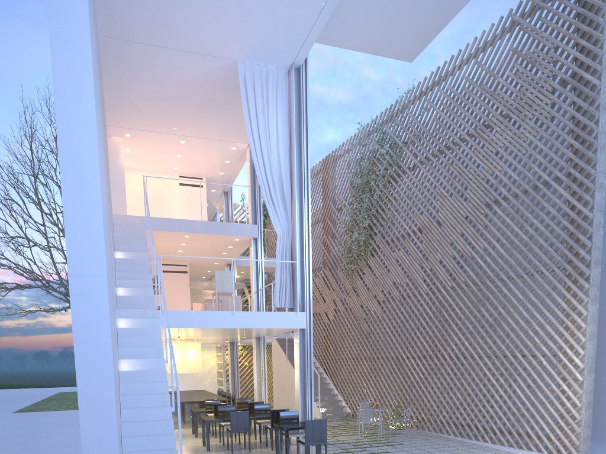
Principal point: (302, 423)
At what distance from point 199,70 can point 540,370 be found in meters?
4.37

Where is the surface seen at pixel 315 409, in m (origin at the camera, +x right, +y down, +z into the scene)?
(0.20, -0.20, 7.51)

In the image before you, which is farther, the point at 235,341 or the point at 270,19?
the point at 235,341

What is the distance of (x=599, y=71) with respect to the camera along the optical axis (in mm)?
3905

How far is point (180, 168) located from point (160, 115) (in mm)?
1560

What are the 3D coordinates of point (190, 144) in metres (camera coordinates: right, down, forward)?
(-1.47, -3.65, 6.38)

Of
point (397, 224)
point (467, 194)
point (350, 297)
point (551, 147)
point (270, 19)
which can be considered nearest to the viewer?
point (270, 19)

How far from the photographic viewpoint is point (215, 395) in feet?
25.2

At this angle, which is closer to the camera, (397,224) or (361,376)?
(397,224)

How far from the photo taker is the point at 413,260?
19.7 feet

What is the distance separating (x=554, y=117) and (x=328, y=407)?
177 inches

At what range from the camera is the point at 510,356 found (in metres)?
4.82

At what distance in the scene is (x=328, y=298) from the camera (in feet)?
26.3

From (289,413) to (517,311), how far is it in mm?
2449

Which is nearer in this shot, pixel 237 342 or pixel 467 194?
pixel 467 194

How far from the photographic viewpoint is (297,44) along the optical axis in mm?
4392

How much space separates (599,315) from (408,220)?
2.48 metres

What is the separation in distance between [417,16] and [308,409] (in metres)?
3.72

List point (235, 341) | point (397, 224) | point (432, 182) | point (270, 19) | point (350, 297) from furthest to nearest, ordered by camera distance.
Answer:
point (235, 341)
point (350, 297)
point (397, 224)
point (432, 182)
point (270, 19)

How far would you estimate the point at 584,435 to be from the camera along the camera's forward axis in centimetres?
432

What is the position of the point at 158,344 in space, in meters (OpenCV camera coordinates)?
(-1.26, -0.68, 4.24)

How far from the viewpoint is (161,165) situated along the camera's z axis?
7.04 meters

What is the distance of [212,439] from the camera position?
5685 mm
